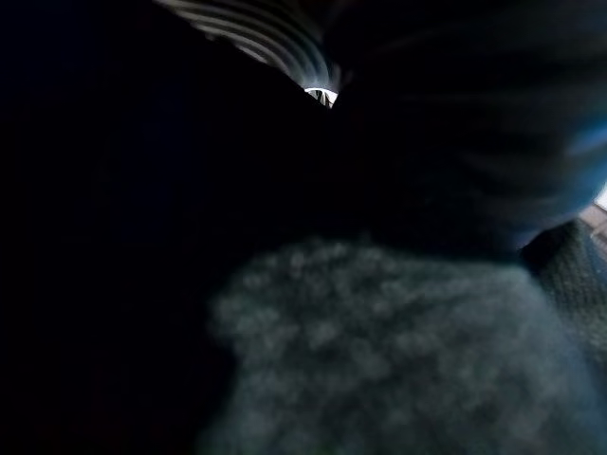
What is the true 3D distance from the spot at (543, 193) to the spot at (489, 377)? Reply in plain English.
approx 4.0 cm
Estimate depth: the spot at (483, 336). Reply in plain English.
The camera is 6.9 cm from the spot at (483, 336).
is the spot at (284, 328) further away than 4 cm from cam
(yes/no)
yes
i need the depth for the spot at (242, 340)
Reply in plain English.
That's 6.9 cm.
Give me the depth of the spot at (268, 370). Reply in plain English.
Around 6.2 cm.
